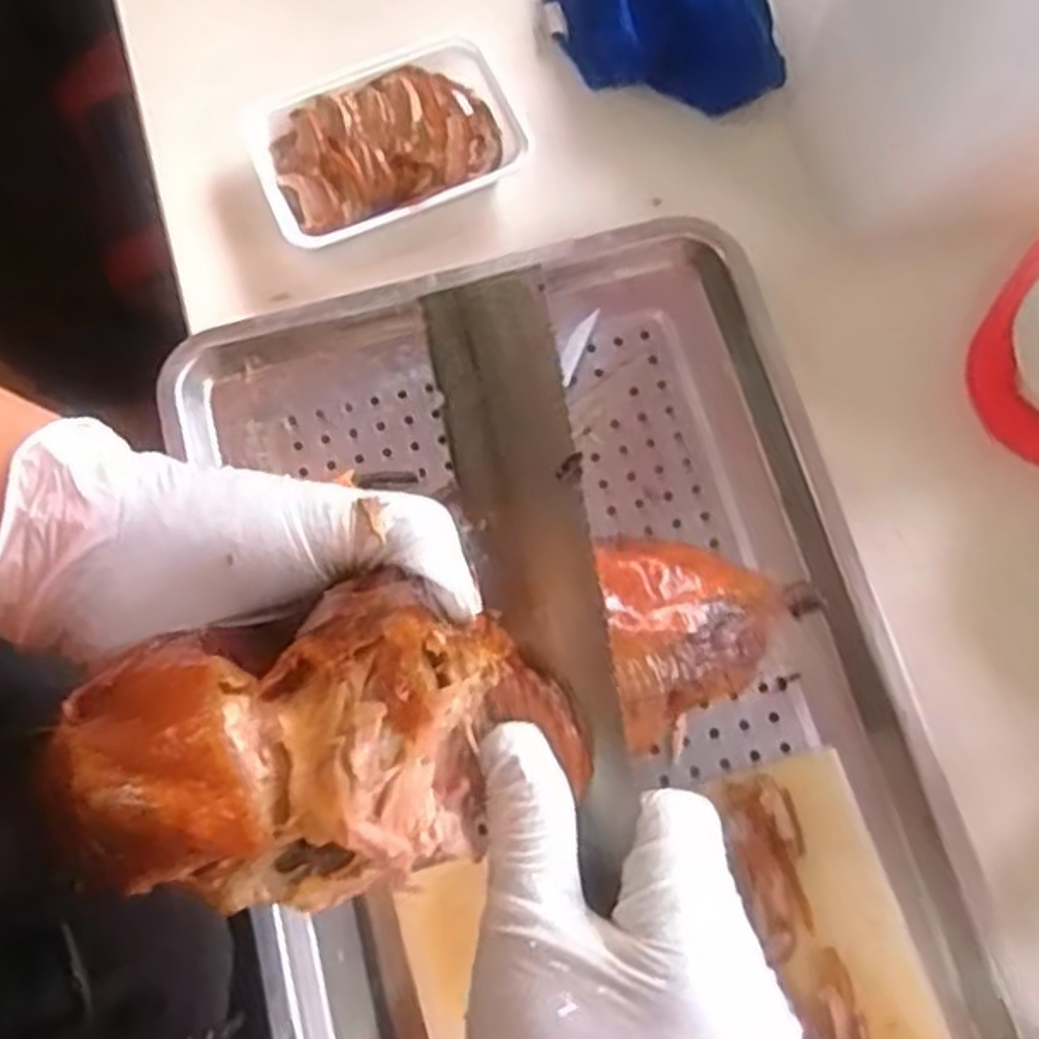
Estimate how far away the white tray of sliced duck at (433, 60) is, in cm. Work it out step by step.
Edges: (260, 190), (506, 94)
True span ~ 16.8 cm
Span in pixels = sqrt((506 - 260)**2 + (190 - 94)**2) = 264 px
Focal length ~ 980 px
Distance from the camera = focal length * true span / span in pixels = 980 * 16.8 / 264 = 62.4 cm
